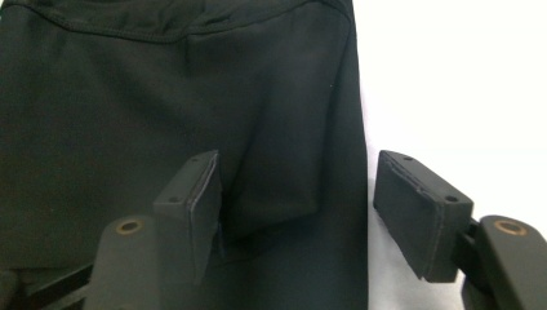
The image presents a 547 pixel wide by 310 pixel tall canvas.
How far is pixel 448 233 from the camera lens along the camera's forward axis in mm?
72

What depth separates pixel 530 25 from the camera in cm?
15.6

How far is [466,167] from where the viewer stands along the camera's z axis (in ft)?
0.434

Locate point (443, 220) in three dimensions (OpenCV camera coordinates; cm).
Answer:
(4.4, 1.7, 7.2)

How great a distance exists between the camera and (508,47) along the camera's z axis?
0.498 feet

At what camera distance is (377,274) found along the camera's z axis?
0.111 meters

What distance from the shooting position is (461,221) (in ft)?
0.234

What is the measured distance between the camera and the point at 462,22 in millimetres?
163

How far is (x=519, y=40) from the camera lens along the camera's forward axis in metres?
0.153

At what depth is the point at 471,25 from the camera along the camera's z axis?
16.1 centimetres

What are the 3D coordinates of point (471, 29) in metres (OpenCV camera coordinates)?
(0.114, -0.072, 0.160)

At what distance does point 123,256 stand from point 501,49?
198mm

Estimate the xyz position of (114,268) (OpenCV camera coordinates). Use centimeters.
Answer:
(-3.1, 2.2, 5.4)
